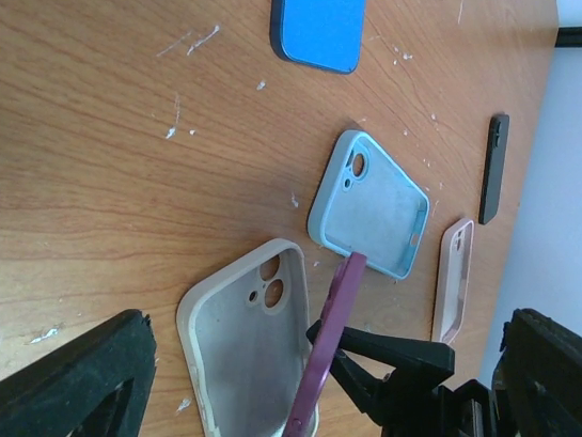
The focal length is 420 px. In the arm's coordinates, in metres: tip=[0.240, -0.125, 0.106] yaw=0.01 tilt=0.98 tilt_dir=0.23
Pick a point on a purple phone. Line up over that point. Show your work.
Purple phone: pixel (345, 282)
Spot straight below the gripper: (103, 239)
Offset right in the image: about 0.080 m
Offset up in the image: about -0.035 m
Image right, in the arm's axes = (cos(yaw), sin(yaw)) = (cos(0.01), sin(0.01)) = (1.000, 0.010)
Image up, in the arm's axes = (-sin(yaw), cos(yaw)) = (-0.010, 1.000)
Move = offset right * image right + offset up * image up = 0.080 * (1.000, 0.010) + (-0.035) * (-0.010, 1.000) = (0.080, -0.034) m
Goal = tip + move = (0.240, -0.125) + (0.080, -0.034) = (0.320, -0.159) m
Length of the move = sqrt(0.080^2 + (-0.034)^2) = 0.087 m
Lined up before the move (within 0.02 m)? 0.087 >= 0.02, so no
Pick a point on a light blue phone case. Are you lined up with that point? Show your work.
Light blue phone case: pixel (370, 213)
Spot straight below the gripper: (103, 239)
Offset right in the image: about 0.187 m
Offset up in the image: about -0.040 m, ignoring height (the point only appears above the landing spot because of the viewpoint)
Image right, in the arm's axes = (cos(yaw), sin(yaw)) = (cos(0.01), sin(0.01)) = (1.000, 0.010)
Image up, in the arm's axes = (-sin(yaw), cos(yaw)) = (-0.010, 1.000)
Move = offset right * image right + offset up * image up = 0.187 * (1.000, 0.010) + (-0.040) * (-0.010, 1.000) = (0.187, -0.038) m
Goal = tip + move = (0.240, -0.125) + (0.187, -0.038) = (0.427, -0.163) m
Length of the move = sqrt(0.187^2 + (-0.038)^2) = 0.191 m
Lined up (within 0.02 m)? 0.191 >= 0.02, so no
